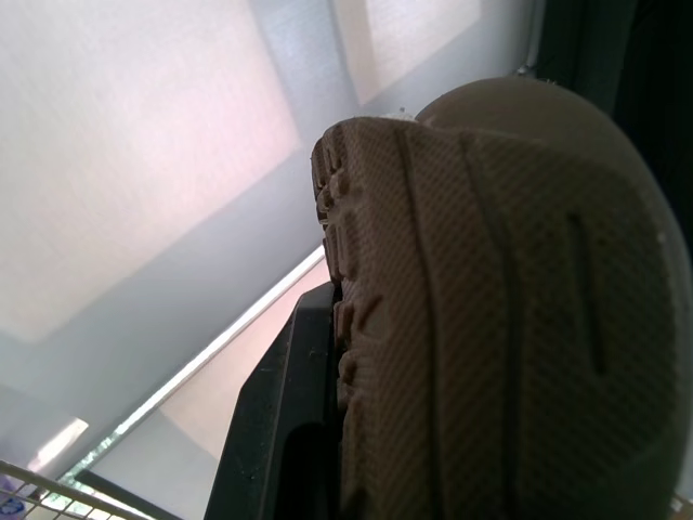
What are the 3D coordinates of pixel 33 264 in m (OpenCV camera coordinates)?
(-0.511, 0.009, 0.683)

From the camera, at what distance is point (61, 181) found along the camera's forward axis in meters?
0.664

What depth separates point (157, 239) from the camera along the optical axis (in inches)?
32.14

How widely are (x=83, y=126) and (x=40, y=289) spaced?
28.3 centimetres

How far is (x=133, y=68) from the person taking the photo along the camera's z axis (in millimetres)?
663

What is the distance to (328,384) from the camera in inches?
2.63

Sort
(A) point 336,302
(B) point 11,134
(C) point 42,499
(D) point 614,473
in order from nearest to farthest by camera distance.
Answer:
(D) point 614,473
(A) point 336,302
(B) point 11,134
(C) point 42,499

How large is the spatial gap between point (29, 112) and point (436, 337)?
2.429 feet

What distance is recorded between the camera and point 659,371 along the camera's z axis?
59mm

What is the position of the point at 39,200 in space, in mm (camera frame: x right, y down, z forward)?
(-478, -91, 652)

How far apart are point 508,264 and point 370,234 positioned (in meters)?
0.021

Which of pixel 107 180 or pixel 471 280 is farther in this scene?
pixel 107 180

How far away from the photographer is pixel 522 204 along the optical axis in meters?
0.060

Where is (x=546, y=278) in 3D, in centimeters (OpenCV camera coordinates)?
(2.7, 0.3, 5.9)

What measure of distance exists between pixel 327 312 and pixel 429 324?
2.4 cm

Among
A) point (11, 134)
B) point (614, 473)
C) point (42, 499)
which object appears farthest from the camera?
point (42, 499)

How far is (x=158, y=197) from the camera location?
781mm

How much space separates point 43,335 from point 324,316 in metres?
0.854

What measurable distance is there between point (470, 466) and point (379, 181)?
0.043 m

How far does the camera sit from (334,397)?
66mm

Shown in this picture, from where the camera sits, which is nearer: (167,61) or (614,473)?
(614,473)

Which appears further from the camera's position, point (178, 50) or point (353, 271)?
point (178, 50)

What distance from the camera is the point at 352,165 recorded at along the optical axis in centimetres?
7.0
